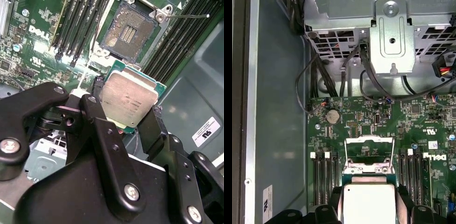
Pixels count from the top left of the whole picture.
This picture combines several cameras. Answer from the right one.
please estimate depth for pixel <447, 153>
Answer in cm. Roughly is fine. 26 cm
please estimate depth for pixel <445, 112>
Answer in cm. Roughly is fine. 26 cm
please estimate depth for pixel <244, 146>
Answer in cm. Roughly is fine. 13 cm
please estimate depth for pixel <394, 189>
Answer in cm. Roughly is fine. 14 cm
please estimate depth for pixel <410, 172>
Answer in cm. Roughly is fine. 26 cm
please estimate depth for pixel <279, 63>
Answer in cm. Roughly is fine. 20 cm
